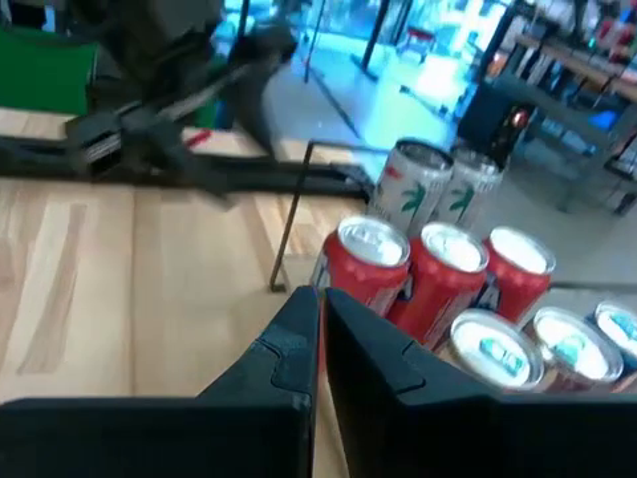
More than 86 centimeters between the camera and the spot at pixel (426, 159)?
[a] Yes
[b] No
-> b
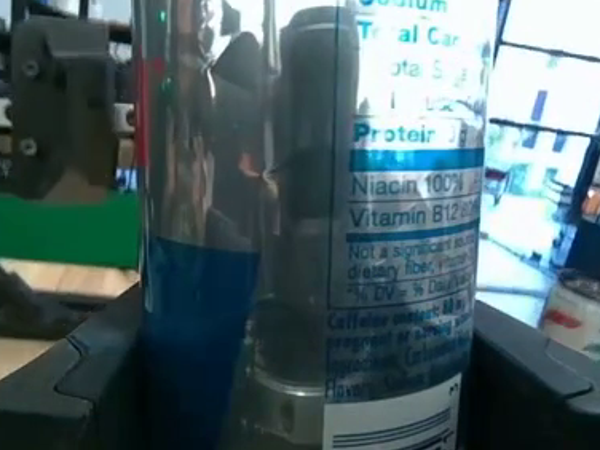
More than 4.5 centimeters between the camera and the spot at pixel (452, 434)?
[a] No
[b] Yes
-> b
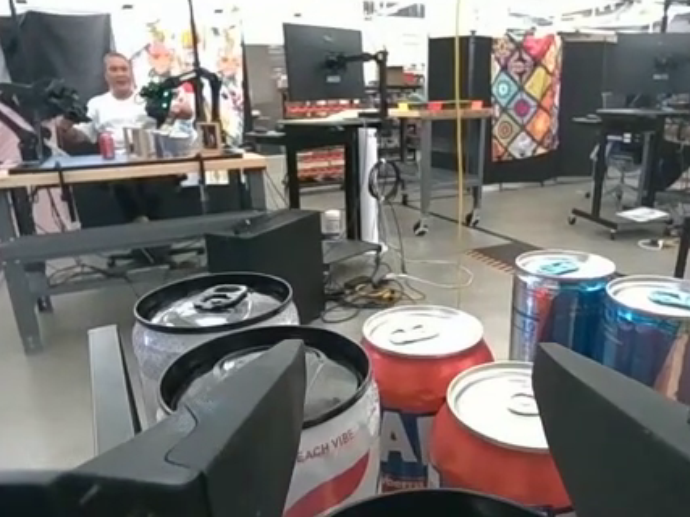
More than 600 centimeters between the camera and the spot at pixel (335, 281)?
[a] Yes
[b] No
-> b
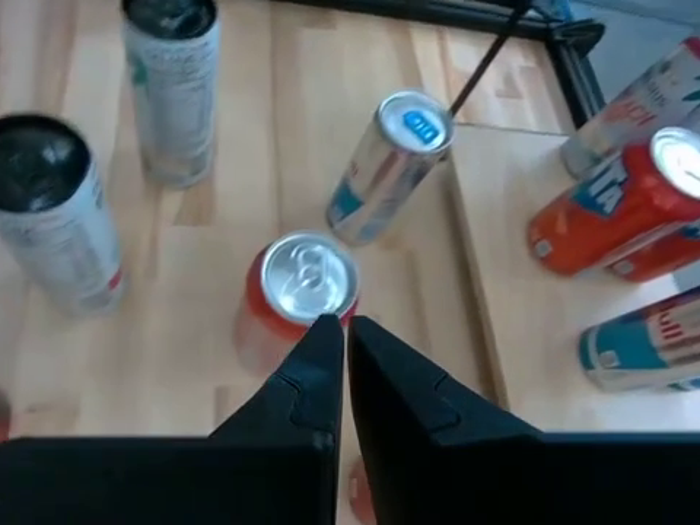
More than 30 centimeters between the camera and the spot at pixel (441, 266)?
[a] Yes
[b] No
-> a
